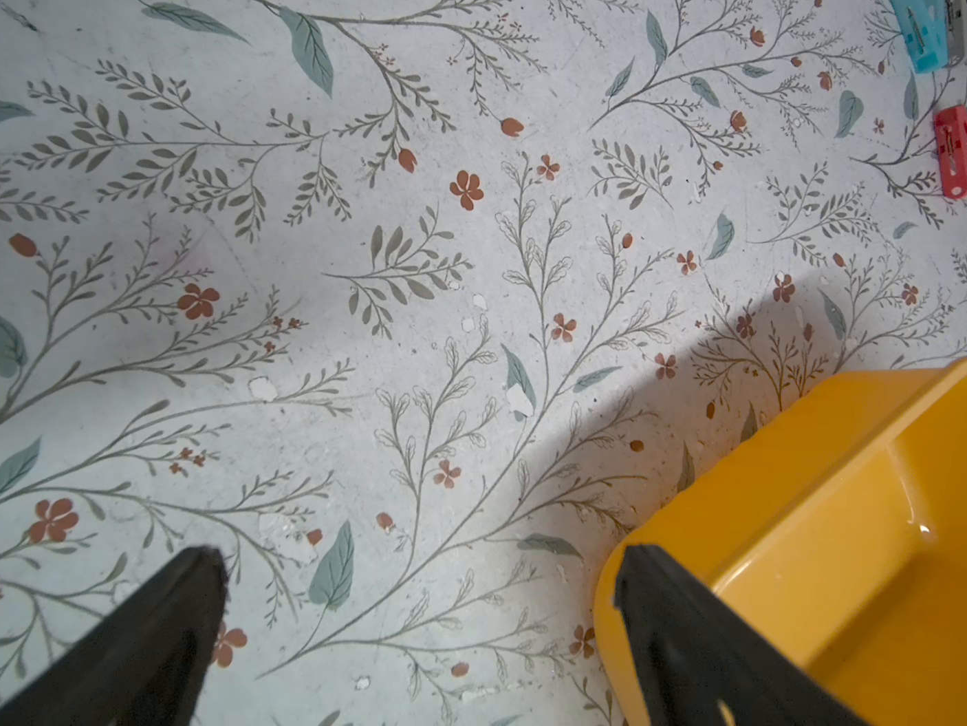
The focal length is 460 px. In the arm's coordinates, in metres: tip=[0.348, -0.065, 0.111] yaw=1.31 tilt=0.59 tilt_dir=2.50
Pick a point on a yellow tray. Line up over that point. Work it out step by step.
Yellow tray: pixel (889, 532)
Spot straight below the gripper: (380, 448)
Gap right in the picture ≈ 0.314 m
Gap up in the picture ≈ -0.065 m
Picture right, in the arm's axes = (cos(yaw), sin(yaw)) = (cos(1.31), sin(1.31)) = (0.258, 0.966)
Picture up, in the arm's axes = (-sin(yaw), cos(yaw)) = (-0.966, 0.258)
Move = gap right · picture right + gap up · picture up = 0.314 · (0.258, 0.966) + (-0.065) · (-0.966, 0.258) = (0.144, 0.287) m
Goal = tip + move = (0.348, -0.065) + (0.144, 0.287) = (0.492, 0.222) m
Length of the move = √(0.144² + 0.287²) = 0.321 m
Lined up before the move (within 0.02 m)? 0.321 ≥ 0.02, so no
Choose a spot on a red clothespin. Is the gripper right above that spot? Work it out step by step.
Red clothespin: pixel (963, 159)
Spot straight below the gripper: (380, 448)
Gap right in the picture ≈ 0.399 m
Gap up in the picture ≈ 0.161 m
Picture right, in the arm's axes = (cos(yaw), sin(yaw)) = (cos(1.31), sin(1.31)) = (0.258, 0.966)
Picture up, in the arm's axes = (-sin(yaw), cos(yaw)) = (-0.966, 0.258)
Move = gap right · picture right + gap up · picture up = 0.399 · (0.258, 0.966) + 0.161 · (-0.966, 0.258) = (-0.053, 0.427) m
Goal = tip + move = (0.348, -0.065) + (-0.053, 0.427) = (0.295, 0.362) m
Length of the move = √((-0.053)² + 0.427²) = 0.430 m
Lined up (within 0.02 m)? 0.430 ≥ 0.02, so no
